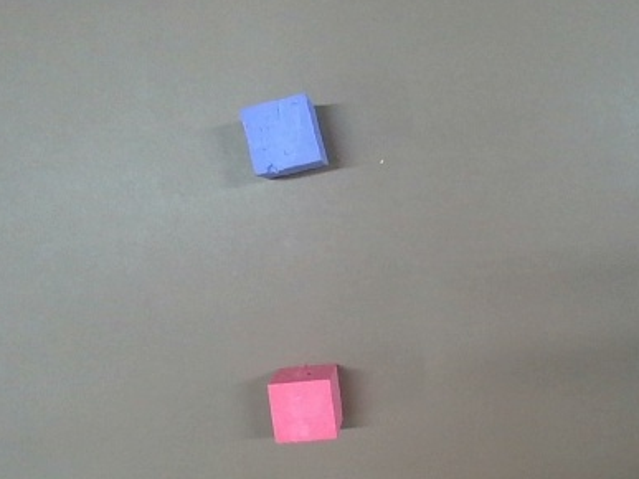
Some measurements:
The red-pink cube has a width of 66 millimeters.
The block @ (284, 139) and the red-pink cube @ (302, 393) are 232 millimeters apart.
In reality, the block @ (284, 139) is 66 millimeters wide.
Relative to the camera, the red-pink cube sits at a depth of 605 millimeters.
